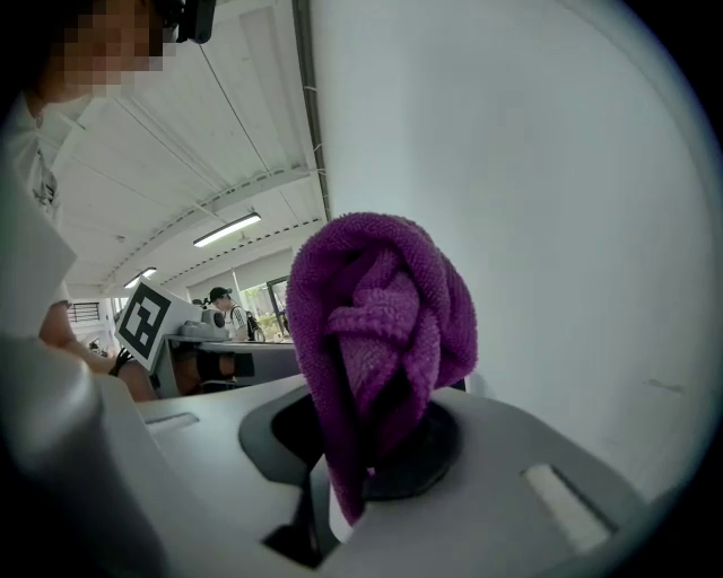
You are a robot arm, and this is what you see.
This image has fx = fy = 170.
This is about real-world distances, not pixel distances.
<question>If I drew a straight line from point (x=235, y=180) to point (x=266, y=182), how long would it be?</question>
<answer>16.8 inches</answer>
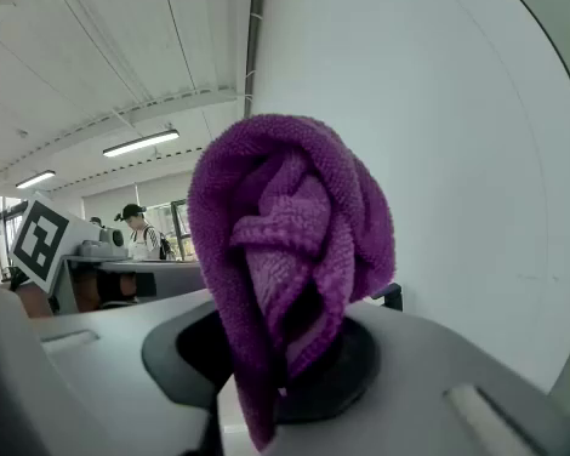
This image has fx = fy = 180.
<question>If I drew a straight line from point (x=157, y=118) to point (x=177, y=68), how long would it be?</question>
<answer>32.6 inches</answer>
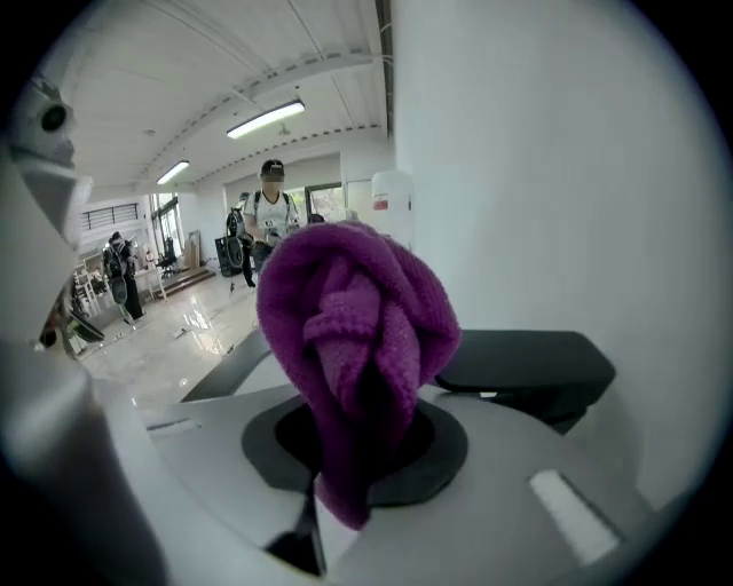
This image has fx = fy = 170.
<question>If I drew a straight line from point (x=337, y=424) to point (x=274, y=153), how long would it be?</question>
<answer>214.9 inches</answer>
